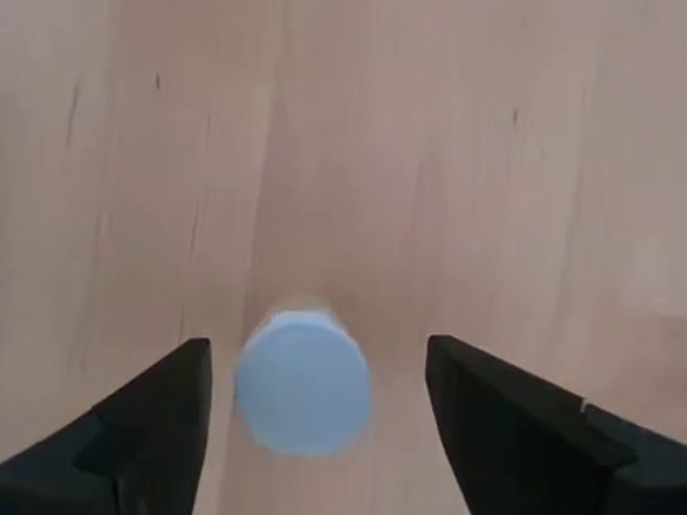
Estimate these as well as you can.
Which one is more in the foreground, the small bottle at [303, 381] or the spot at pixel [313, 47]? small bottle at [303, 381]
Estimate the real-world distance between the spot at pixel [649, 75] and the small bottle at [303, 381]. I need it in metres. 0.141
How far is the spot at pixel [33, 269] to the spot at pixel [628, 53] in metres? 0.189
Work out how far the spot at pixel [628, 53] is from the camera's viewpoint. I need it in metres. 0.168
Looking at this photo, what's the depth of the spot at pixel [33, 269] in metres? 0.155
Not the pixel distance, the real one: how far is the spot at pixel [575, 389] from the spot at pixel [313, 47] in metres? 0.130
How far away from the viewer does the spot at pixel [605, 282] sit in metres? 0.171
